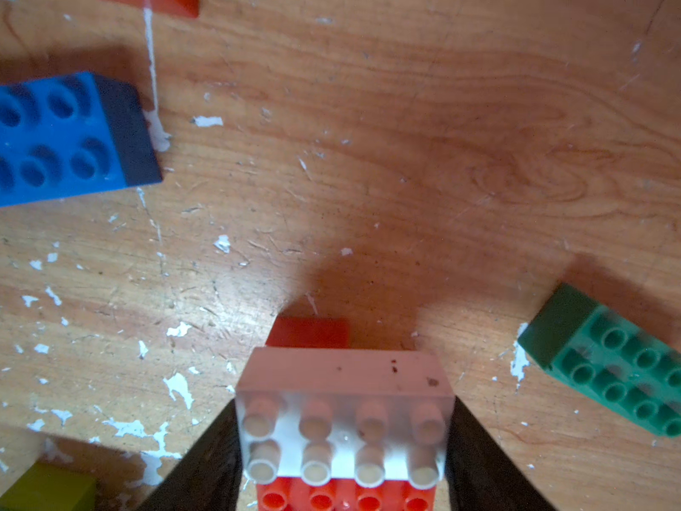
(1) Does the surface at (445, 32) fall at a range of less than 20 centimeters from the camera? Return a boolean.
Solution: true
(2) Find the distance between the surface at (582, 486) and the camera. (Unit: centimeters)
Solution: 15 centimeters
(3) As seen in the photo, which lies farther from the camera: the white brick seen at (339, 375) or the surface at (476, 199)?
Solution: the surface at (476, 199)
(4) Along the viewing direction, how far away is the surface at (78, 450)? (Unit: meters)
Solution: 0.15 meters
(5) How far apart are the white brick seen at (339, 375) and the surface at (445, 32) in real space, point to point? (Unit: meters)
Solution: 0.11 meters
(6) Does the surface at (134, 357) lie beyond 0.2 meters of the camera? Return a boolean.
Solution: false
